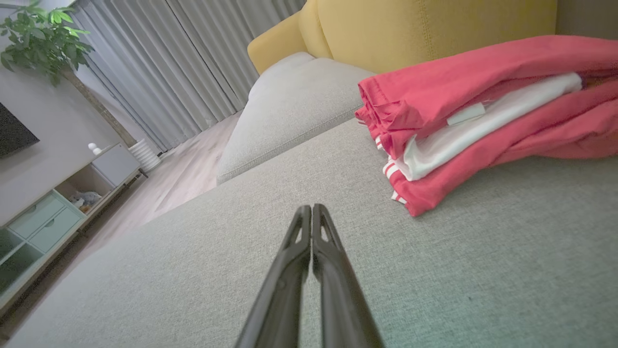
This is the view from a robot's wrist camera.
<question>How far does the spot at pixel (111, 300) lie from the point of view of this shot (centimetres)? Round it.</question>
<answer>29cm.</answer>
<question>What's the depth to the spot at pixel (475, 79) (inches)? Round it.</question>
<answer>7in.</answer>
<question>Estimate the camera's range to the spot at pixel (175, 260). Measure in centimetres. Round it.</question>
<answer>29cm.</answer>
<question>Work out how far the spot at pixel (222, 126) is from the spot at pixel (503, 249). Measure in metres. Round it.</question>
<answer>3.38m.</answer>
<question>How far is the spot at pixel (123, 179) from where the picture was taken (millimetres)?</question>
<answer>2460mm.</answer>
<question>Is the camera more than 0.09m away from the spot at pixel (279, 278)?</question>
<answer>No.</answer>
